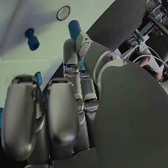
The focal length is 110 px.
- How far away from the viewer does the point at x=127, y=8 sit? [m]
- 0.280 metres
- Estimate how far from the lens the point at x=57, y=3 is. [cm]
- 12.6 centimetres
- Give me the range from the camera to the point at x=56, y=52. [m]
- 0.218 metres
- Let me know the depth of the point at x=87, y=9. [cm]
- 17.8 centimetres
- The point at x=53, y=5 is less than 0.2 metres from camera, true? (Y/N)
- Y
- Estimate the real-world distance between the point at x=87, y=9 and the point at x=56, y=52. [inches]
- 3.6 inches
